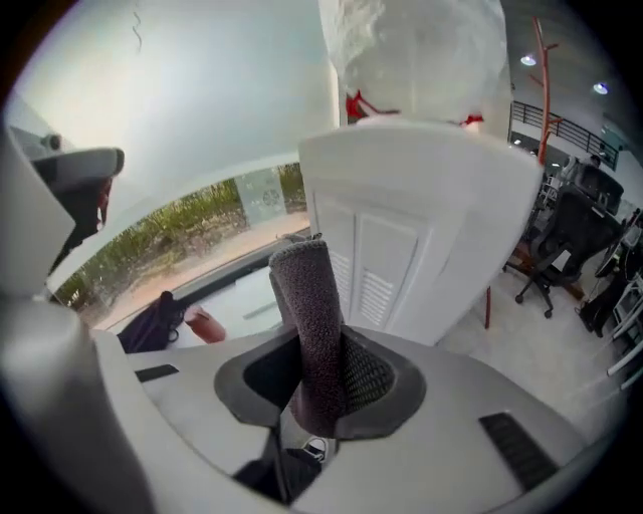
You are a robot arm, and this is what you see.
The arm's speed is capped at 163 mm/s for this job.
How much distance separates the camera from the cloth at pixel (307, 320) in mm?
Approx. 90 millimetres.
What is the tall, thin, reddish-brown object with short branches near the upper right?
It looks like a wooden coat stand.
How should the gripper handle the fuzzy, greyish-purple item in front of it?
Hold it firmly near its middle and move it slowly, since soft material can bend or slip.
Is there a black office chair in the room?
Yes, a black office chair stands on the right side of the view.
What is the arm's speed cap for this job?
The arm's speed is capped at 163 mm/s.
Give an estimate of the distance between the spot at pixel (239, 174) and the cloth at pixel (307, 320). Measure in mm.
Approx. 617 millimetres.
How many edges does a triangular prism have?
A triangular prism has nine edges.
